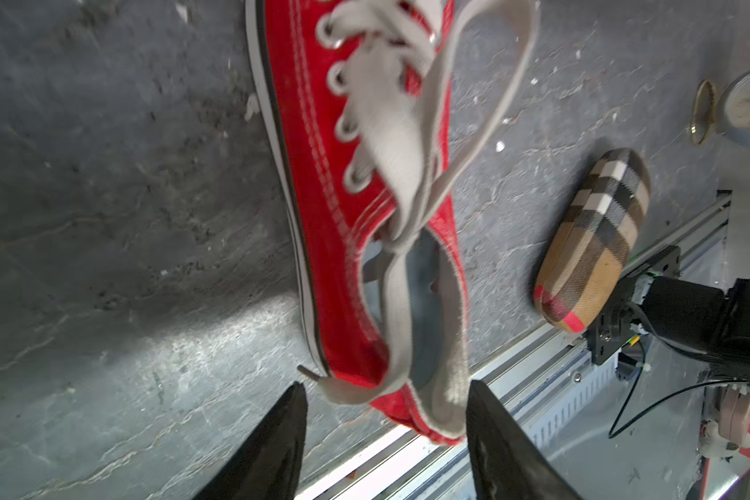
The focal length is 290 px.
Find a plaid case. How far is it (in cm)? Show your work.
Pixel: (587, 256)
Opposite edges: (554, 325), (636, 154)
Size in pixels = √((636 − 554)² + (325 − 154)²) = 190 px
Physical size ≈ 15.4 cm
Depth = focal length × physical size / size in pixels = 290 × 15.4 / 190 = 23.5 cm
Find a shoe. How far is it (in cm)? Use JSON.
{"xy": [327, 135], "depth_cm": 9.9}
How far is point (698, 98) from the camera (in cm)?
36.5
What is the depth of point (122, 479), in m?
0.128
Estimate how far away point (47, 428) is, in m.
0.114
